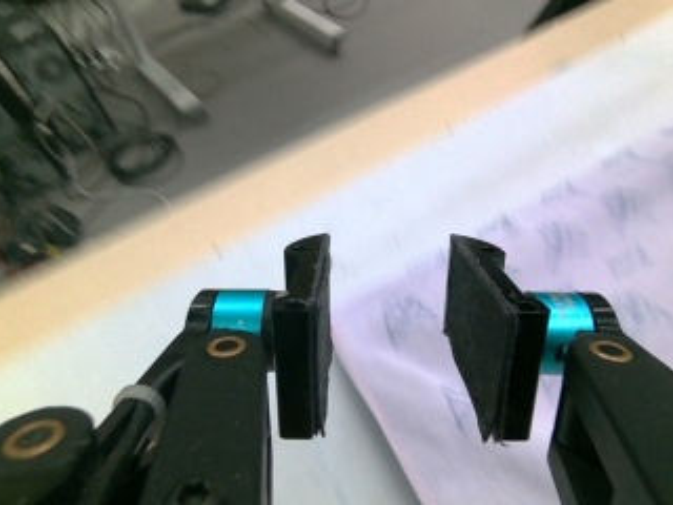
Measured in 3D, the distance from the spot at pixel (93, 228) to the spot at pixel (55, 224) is 9 centimeters.
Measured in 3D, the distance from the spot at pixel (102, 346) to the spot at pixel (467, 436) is 21 centimeters.
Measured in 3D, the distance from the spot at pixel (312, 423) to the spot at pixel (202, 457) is 3 centimeters.
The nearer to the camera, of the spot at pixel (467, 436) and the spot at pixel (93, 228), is the spot at pixel (467, 436).
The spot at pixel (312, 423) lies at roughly 8 centimeters from the camera.
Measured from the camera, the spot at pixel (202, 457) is 5 centimeters away.
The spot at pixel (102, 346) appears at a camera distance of 27 centimeters.
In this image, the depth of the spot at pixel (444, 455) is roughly 21 centimeters.
